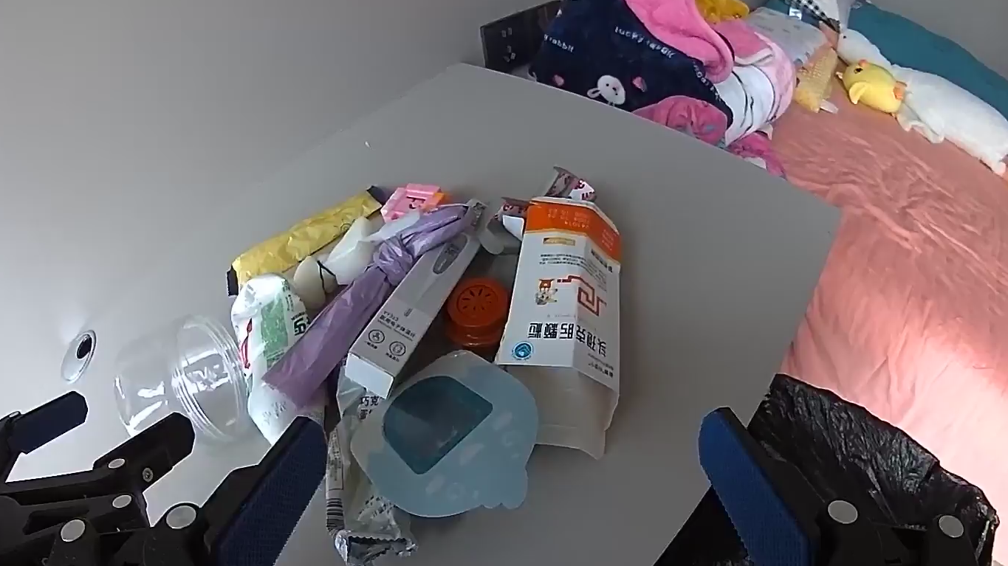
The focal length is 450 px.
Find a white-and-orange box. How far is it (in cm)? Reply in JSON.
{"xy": [558, 345], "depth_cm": 21.7}
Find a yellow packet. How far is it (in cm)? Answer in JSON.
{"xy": [275, 255], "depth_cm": 32.1}
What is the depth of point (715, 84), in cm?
58.7
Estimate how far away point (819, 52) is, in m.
1.029
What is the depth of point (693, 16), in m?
0.460
